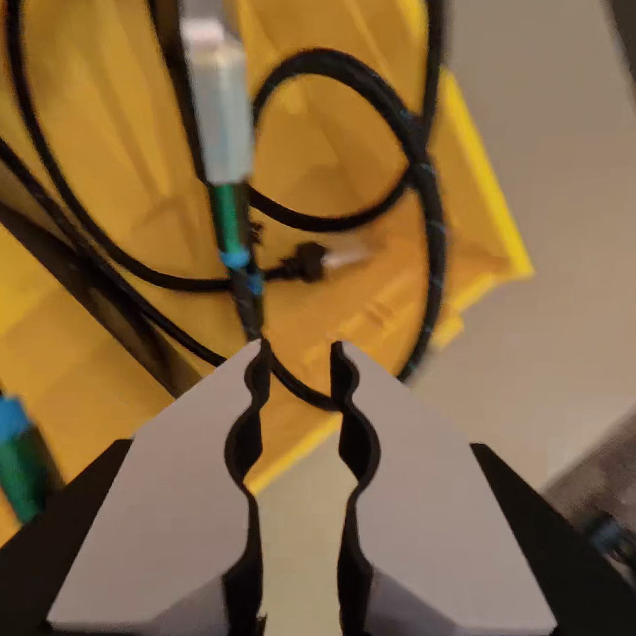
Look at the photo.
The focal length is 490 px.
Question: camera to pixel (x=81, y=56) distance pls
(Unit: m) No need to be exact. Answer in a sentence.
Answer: Along the camera's viewing axis, pixel (x=81, y=56) is 0.23 m out.

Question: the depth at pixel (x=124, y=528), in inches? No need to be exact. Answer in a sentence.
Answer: Seen from the camera, pixel (x=124, y=528) lies at a depth of 3 in.

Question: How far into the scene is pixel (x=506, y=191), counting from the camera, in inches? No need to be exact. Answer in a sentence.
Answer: From the lens, pixel (x=506, y=191) is about 12 in away.

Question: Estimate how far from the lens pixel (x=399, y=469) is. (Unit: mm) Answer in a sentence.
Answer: From the viewpoint of this photo, pixel (x=399, y=469) is 85 mm away.

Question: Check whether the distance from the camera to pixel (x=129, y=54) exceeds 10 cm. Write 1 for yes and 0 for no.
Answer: 1

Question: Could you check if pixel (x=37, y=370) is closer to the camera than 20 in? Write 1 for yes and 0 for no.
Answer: 1

